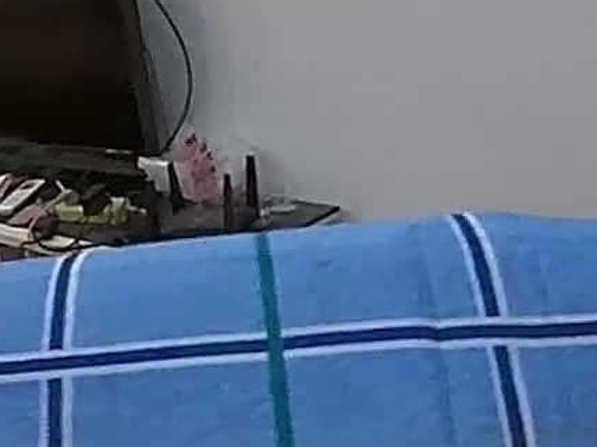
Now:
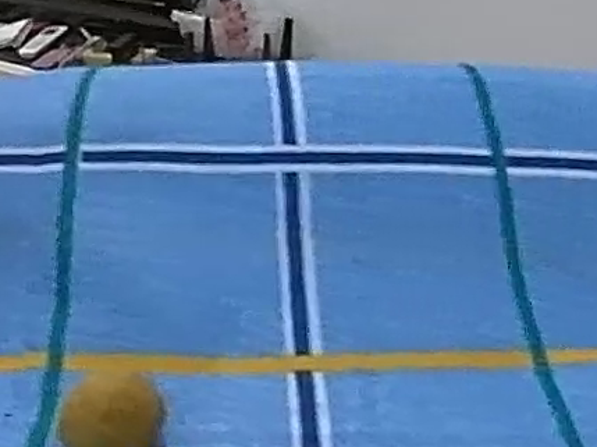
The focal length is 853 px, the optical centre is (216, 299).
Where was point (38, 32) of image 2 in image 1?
[16, 187]
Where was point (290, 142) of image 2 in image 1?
[56, 347]
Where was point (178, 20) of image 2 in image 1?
[144, 166]
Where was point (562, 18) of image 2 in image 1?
[521, 124]
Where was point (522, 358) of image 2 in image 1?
out of view
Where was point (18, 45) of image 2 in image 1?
out of view
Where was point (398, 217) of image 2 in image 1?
[159, 418]
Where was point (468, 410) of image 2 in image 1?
out of view
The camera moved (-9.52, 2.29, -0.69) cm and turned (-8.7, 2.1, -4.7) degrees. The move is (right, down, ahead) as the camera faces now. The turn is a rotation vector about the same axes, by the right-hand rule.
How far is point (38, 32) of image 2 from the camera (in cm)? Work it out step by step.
Same point in image 1: (16, 187)
Lens distortion: too large to triangulate
Depth ~ 187.1 cm
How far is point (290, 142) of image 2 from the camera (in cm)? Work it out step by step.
Same point in image 1: (56, 347)
Lens distortion: small
Without the rotation = (56, 347) rotated by (8.7, -2.1, 4.7) degrees = (25, 202)
Parallax in x = 25 - 290 = -265 px
Pixels from centre = 25 - 216 = -191 px
Depth = (focal length * move right - pixels from centre * move ahead) / parallax = (853 * (-9.52) - (-191) * (-0.69)) / (-265) = (-8120.56 - 131.79) / (-265) = -8252.35 / (-265) = 31.1 cm
